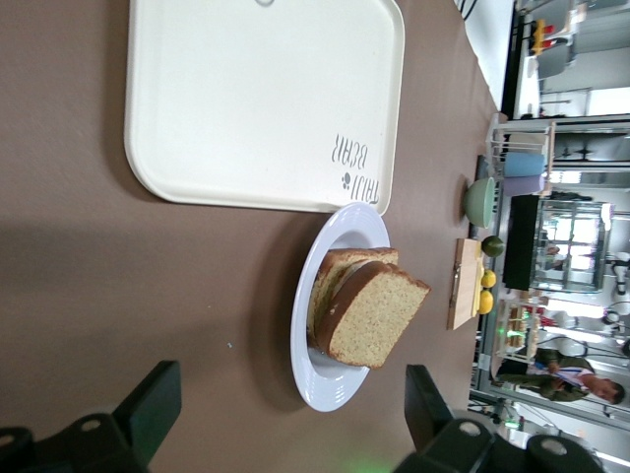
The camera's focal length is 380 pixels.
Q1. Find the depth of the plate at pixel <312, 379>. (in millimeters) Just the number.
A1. 362

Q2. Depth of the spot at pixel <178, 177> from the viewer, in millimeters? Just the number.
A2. 242

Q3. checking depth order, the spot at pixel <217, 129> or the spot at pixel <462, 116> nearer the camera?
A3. spot at pixel <217, 129>

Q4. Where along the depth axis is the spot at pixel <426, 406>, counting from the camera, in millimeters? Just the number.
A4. 119

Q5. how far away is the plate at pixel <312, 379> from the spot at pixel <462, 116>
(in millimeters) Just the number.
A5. 737

